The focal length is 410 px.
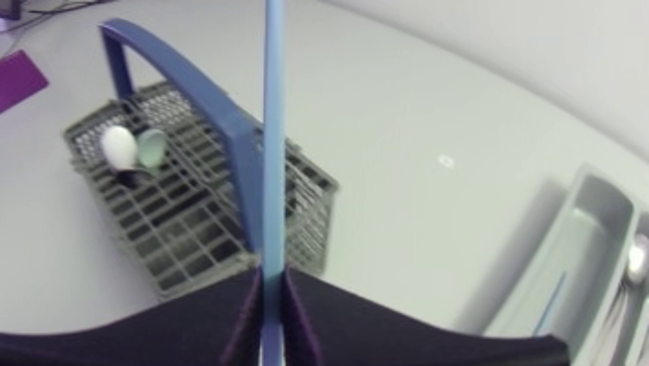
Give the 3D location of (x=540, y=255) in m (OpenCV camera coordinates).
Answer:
(0.200, 0.067, 0.339)

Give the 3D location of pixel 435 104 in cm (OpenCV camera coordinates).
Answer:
(16.2, -11.1, 57.8)

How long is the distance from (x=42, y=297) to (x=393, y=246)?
0.359 m

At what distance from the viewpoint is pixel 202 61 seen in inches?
25.40

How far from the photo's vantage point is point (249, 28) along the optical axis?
2.391 ft

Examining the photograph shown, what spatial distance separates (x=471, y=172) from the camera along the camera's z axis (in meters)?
0.485

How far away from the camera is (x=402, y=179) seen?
1.548 ft

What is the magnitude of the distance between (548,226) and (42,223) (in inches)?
23.01

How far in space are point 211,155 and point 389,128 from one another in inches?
11.28

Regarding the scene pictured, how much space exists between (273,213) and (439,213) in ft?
1.194

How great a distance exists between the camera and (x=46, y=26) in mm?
785

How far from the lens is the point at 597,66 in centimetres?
52.8

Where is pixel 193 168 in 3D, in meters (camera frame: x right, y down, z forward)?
(-0.098, -0.011, 0.299)

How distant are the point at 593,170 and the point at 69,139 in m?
0.554

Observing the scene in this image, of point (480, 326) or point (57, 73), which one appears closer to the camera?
point (480, 326)

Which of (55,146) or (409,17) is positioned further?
(409,17)

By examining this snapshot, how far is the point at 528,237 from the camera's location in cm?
41.9

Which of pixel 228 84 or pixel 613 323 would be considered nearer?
pixel 613 323

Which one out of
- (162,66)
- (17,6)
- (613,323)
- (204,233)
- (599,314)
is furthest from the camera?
(17,6)

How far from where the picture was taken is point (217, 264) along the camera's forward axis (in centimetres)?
24.5

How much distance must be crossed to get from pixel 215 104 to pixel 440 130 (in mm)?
398

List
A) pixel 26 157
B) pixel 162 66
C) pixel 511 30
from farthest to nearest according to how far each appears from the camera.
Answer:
pixel 511 30 > pixel 26 157 > pixel 162 66

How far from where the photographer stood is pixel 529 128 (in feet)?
1.815
